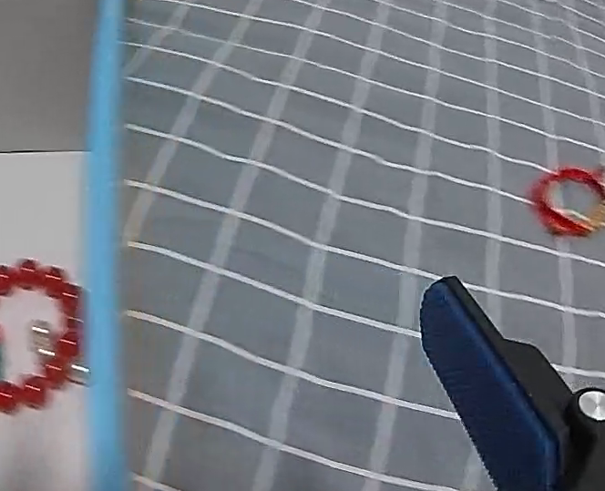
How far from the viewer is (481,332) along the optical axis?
0.097m

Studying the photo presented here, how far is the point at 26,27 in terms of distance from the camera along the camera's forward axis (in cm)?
22.6

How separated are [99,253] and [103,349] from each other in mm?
29

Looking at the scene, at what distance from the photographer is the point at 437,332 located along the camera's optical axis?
0.369 ft

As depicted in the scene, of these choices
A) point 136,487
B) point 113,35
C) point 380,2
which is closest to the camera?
point 113,35

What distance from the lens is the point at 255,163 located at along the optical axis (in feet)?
1.056

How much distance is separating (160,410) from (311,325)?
8.2 cm

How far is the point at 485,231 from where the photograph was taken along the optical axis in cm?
32.4

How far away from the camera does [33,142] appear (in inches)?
11.43

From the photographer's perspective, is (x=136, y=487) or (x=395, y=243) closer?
(x=136, y=487)

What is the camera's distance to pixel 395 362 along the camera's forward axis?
0.892 feet

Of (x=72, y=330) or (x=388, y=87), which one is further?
(x=388, y=87)

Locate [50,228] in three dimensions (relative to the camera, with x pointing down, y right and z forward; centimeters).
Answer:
(-0.6, -13.2, 27.7)

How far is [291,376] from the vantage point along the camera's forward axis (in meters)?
0.259

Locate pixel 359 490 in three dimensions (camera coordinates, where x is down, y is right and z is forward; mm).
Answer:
(111, 29, 236)

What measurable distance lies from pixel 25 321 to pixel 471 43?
397 mm

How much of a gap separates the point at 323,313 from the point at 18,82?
195 mm
